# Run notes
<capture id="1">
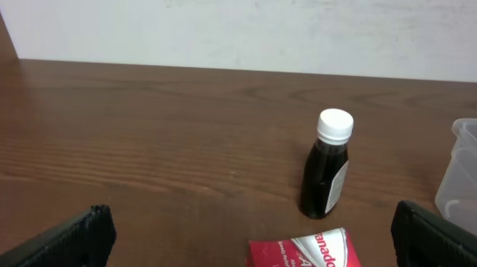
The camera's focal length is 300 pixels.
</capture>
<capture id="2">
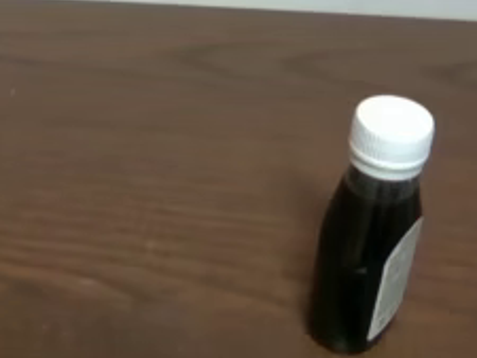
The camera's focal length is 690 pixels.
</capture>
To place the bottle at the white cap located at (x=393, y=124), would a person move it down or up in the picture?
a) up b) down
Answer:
a
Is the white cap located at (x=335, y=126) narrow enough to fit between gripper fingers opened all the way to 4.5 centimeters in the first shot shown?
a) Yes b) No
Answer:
a
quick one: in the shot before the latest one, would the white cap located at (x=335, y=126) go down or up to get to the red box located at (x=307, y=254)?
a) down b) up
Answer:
a
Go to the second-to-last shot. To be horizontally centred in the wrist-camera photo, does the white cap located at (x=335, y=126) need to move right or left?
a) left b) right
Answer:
a
